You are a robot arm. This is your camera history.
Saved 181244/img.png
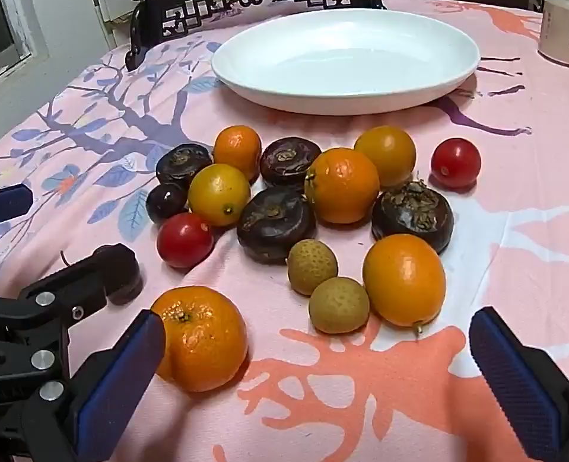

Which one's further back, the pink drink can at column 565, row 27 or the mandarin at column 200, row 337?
the pink drink can
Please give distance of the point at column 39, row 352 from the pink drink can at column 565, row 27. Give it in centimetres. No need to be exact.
50 centimeters
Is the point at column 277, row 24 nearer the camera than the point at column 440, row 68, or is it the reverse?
the point at column 440, row 68
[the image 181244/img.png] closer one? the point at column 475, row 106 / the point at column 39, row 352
the point at column 39, row 352
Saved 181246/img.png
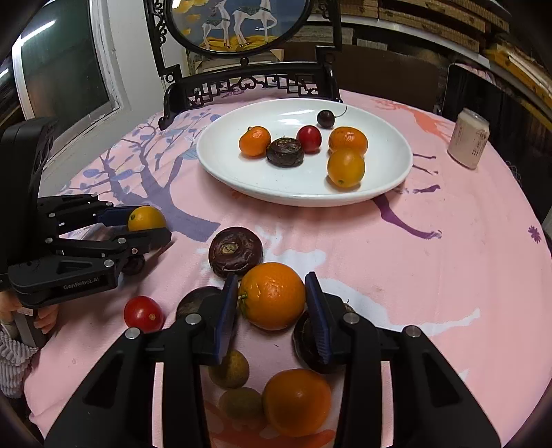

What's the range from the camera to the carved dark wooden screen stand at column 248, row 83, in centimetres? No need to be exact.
39 centimeters
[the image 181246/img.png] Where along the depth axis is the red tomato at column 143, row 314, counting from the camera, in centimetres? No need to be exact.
11 centimeters
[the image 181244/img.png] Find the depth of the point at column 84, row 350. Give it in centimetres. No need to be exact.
17 centimeters
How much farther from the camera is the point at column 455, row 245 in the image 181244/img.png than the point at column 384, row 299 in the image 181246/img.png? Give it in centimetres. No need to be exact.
5 centimeters
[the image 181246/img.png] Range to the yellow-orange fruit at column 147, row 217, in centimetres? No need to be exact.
16 centimeters
